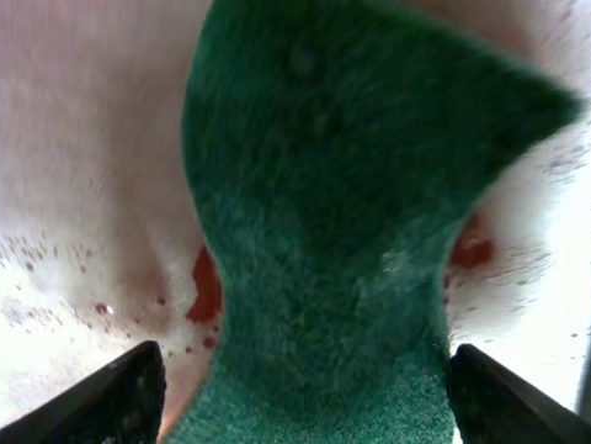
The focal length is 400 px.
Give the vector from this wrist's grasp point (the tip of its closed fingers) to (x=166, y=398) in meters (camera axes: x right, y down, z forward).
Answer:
(-0.037, 0.014, 0.015)

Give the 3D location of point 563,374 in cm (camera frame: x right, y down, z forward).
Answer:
(7.2, 4.1, 10.4)

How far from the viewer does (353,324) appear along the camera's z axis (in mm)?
85

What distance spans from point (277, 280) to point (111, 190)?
0.151ft

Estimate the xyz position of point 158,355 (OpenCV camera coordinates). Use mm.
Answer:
(-32, 31, 94)

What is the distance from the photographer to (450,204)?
83 millimetres

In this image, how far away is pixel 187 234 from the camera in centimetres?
9.8

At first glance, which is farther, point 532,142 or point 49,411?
point 532,142

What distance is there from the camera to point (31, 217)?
0.098m

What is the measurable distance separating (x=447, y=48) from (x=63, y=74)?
8.2 centimetres

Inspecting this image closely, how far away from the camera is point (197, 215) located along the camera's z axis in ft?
0.291

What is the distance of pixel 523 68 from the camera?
84 mm

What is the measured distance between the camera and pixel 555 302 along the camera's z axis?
3.91 inches

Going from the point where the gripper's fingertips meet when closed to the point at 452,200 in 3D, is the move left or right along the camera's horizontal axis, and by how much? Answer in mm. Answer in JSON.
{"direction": "right", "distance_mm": 31}

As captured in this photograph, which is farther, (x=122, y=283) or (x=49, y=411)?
(x=122, y=283)

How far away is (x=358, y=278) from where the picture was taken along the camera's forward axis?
83mm

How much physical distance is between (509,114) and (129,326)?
104mm

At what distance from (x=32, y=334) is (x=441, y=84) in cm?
11.6

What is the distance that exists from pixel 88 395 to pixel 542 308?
104 millimetres

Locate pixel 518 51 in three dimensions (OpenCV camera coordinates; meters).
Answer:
(0.048, -0.037, 0.084)

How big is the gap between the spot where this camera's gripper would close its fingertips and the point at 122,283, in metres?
0.050

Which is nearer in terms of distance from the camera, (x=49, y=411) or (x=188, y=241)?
(x=49, y=411)

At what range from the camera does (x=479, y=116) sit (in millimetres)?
80

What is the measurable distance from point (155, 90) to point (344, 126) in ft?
0.143
